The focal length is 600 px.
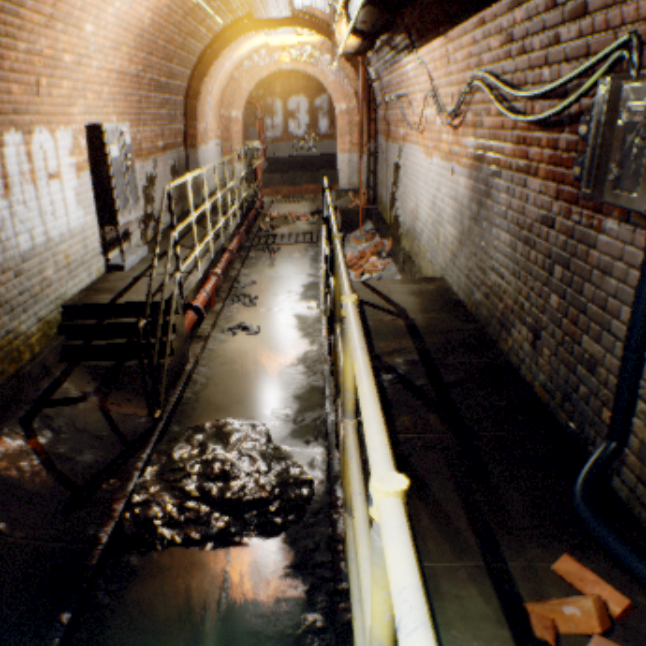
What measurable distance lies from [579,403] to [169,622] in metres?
2.85

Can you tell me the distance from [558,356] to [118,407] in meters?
4.32

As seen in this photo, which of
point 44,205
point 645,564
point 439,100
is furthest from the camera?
point 439,100

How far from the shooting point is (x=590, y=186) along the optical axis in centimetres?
311

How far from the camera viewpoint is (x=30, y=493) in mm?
4534

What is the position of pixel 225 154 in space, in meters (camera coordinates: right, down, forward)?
(-3.35, -5.41, 20.94)

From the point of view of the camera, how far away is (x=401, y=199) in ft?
36.7

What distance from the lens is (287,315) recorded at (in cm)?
979

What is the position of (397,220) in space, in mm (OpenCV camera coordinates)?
(1294, -1758, 11513)

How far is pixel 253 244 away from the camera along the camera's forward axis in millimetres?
15558

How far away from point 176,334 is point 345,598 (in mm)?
4230

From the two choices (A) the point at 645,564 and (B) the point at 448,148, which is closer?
(A) the point at 645,564

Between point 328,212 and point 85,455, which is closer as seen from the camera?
point 328,212

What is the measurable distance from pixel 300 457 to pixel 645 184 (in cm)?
373

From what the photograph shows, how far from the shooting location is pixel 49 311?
6.74m

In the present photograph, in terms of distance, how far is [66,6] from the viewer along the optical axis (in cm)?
673

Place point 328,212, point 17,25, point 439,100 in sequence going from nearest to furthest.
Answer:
point 328,212 → point 17,25 → point 439,100

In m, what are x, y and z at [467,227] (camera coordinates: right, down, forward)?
(1.41, -0.89, 6.41)

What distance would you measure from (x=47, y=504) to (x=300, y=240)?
12.0m

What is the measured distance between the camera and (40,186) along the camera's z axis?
6.77 m

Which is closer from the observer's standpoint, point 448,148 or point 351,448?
point 351,448

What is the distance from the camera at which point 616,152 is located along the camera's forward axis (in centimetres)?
275

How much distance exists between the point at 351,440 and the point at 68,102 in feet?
22.7
